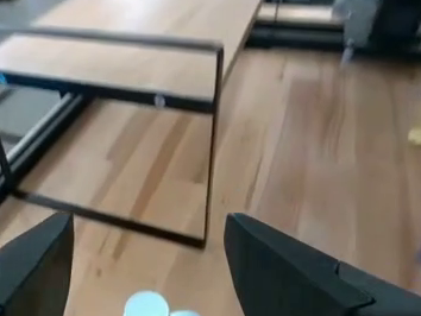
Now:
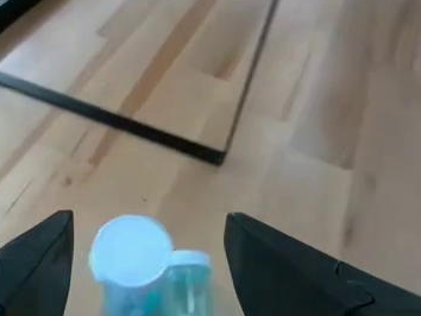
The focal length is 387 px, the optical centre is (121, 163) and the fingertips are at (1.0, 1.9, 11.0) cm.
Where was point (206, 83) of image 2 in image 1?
[188, 188]
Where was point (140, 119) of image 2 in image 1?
[145, 221]
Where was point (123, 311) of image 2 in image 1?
out of view
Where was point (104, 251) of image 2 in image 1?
[130, 314]
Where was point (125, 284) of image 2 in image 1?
out of view
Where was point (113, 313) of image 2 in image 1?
out of view
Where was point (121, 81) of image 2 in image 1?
[128, 193]
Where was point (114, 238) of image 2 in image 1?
[136, 306]
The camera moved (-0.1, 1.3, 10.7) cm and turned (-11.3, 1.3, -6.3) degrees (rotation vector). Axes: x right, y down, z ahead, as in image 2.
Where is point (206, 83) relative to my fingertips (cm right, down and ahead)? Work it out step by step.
Same point in image 1: (188, 188)
Lens distortion: small
With the camera's turn undone = (188, 188) rotated by (11.3, -1.3, 6.3) degrees = (180, 118)
Parallax in y = 118 − 83 = 35 px
Pixels from centre = 118 − 163 = -45 px
Depth = (focal length × move down − pixels from centre × move ahead) ÷ parallax = (387 × 1.3 − (-45) × 10.7) ÷ 35 = (503.1 − (-481.5)) ÷ 35 = 984.6 ÷ 35 = 28.1 cm
Right of the camera = (x − centre x) × depth ÷ focal length = (206 − 121) × 28.1 ÷ 387 = 6.2 cm
Down from the camera = (y − centre y) × depth ÷ focal length = (83 − 163) × 28.1 ÷ 387 = -5.8 cm
Offset = (right, down, depth) − fingertips = (6.2, -5.8, 28.1) − (1.0, 1.9, 11.0) = (5.2, -7.7, 17.1) cm
Between the fingers? no
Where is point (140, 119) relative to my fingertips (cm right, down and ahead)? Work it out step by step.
Same point in image 1: (145, 221)
Lens distortion: small
With the camera's turn undone = (145, 221) rotated by (11.3, -1.3, 6.3) degrees = (134, 146)
Parallax in y = 146 − 119 = 27 px
Pixels from centre = 146 − 163 = -17 px
Depth = (focal length × move down − pixels from centre × move ahead) ÷ parallax = (387 × 1.3 − (-17) × 10.7) ÷ 27 = (503.1 − (-181.9)) ÷ 27 = 685 ÷ 27 = 25.4 cm
Right of the camera = (x − centre x) × depth ÷ focal length = (140 − 121) × 25.4 ÷ 387 = 1.2 cm
Down from the camera = (y − centre y) × depth ÷ focal length = (119 − 163) × 25.4 ÷ 387 = -2.9 cm
Offset = (right, down, depth) − fingertips = (1.2, -2.9, 25.4) − (1.0, 1.9, 11.0) = (0.2, -4.8, 14.4) cm
Between the fingers? no
